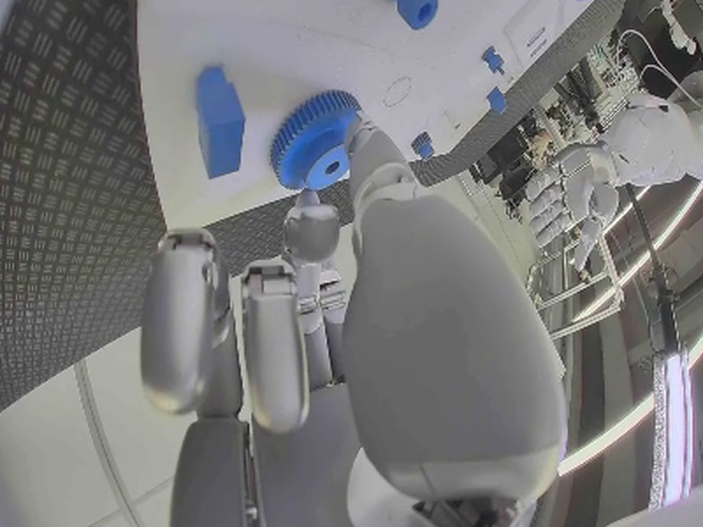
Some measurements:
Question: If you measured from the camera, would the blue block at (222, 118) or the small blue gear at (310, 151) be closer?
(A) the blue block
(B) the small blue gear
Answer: (A) the blue block

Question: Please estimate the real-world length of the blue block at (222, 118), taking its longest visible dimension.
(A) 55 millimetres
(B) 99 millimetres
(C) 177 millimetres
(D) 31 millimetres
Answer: (D) 31 millimetres

